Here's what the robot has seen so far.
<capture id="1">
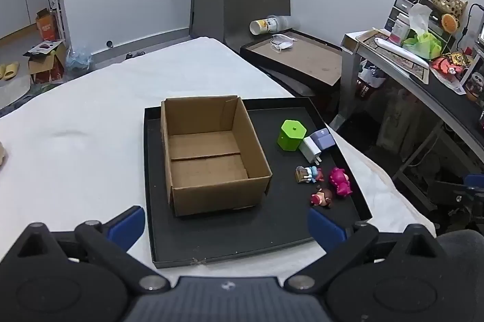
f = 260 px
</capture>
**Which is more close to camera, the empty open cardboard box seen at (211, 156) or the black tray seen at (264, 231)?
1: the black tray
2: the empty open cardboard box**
1: the black tray

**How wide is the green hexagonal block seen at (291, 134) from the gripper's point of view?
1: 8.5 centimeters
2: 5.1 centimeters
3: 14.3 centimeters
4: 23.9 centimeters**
2: 5.1 centimeters

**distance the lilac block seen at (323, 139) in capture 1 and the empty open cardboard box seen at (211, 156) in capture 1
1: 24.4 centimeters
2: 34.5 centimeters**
1: 24.4 centimeters

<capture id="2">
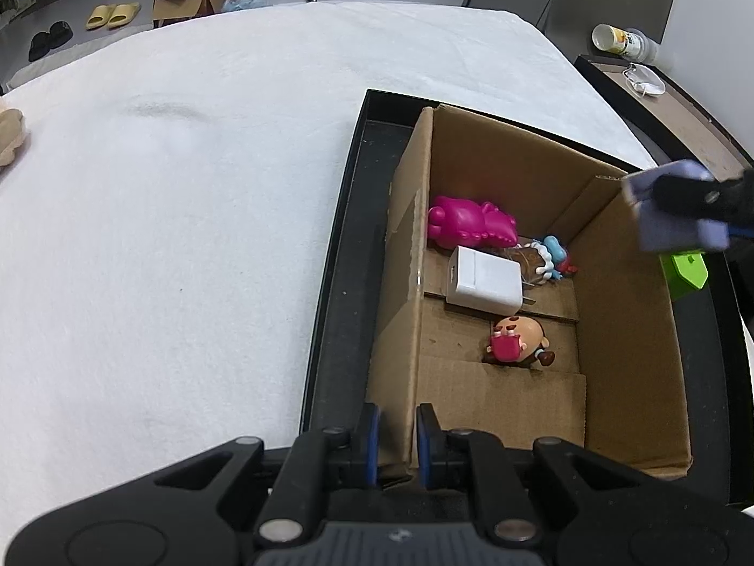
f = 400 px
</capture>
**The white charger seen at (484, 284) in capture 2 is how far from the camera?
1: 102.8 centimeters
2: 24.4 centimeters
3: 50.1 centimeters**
2: 24.4 centimeters

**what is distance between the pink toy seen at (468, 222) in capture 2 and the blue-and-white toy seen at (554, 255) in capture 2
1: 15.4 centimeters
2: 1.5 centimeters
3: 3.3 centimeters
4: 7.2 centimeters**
4: 7.2 centimeters

